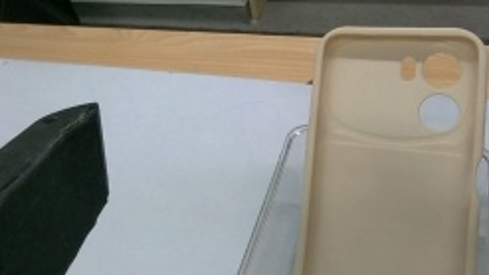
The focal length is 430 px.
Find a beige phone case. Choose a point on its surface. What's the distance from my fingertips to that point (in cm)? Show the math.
Where the fingertips would meet: at (294, 117), depth: about 11.2 cm
Beige phone case: at (389, 238), depth: about 20.2 cm
Forward = object depth - fingertip depth = 20.2 - 11.2 = 9.0 cm
Right of the fingertips: about 5.2 cm
Down from the fingertips: about 6.2 cm
Straight-line distance = sqrt(forward^2 + right^2 + down^2) = sqrt(9.0^2 + 5.2^2 + 6.2^2) = 12.1 cm
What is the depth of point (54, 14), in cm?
153.9
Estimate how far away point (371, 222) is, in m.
0.20
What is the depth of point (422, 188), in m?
0.20
